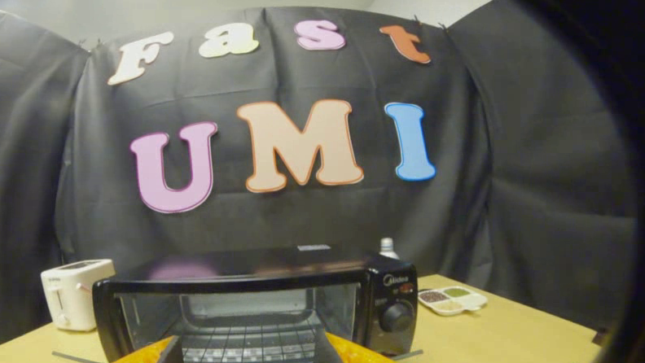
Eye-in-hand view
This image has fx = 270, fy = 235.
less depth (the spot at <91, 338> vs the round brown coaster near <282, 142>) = Not visible.
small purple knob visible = No.
pixel of the small white divided dish = <452, 299>
white pop-up toaster position in the image = <76, 294>
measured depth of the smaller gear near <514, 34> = Not in frame.
can see the black toaster oven = Yes.
